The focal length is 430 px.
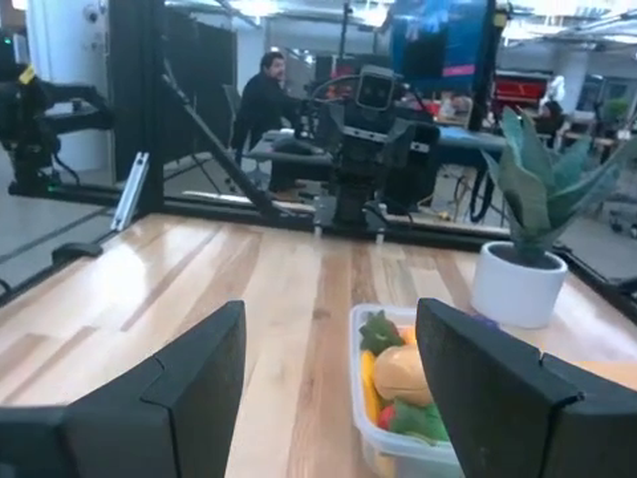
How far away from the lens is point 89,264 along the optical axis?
0.543 metres

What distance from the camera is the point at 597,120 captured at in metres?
5.198

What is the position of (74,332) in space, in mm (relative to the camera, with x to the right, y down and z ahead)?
(-237, 91, 403)

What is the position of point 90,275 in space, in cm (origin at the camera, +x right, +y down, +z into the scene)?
(-28.2, 4.5, 51.6)

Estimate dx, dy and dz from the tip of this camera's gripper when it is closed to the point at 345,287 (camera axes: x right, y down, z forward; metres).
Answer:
(0.031, 0.044, 0.460)

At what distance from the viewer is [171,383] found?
6.3 centimetres

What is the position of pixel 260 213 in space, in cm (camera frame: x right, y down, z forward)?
(-10.4, -4.6, 76.9)

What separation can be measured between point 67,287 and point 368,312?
346 millimetres

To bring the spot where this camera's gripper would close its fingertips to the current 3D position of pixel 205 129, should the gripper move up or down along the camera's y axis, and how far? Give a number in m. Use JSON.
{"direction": "up", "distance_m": 0.207}

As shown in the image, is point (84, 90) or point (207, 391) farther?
point (84, 90)

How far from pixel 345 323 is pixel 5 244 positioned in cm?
286.6

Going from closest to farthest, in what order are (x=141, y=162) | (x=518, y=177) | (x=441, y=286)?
(x=518, y=177) < (x=441, y=286) < (x=141, y=162)

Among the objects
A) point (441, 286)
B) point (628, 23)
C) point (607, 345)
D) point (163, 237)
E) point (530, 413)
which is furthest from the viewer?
point (628, 23)

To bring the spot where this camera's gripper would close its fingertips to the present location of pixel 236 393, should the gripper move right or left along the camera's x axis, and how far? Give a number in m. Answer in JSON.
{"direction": "left", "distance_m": 0.021}

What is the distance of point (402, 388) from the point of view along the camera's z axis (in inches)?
11.11

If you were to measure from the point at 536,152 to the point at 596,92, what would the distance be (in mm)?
5709

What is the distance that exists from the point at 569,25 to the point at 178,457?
6.123m

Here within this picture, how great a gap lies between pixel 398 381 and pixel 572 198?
31.9cm

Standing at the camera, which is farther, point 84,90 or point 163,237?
point 84,90

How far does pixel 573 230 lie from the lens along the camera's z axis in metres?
4.524

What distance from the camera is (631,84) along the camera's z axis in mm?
4956

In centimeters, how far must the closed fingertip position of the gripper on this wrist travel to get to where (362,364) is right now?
24.3

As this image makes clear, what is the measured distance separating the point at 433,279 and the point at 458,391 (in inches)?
22.03

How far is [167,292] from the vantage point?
50.0 centimetres

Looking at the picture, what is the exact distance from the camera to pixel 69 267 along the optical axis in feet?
1.733

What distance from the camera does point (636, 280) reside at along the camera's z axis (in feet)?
2.040

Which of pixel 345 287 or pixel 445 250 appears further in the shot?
pixel 445 250
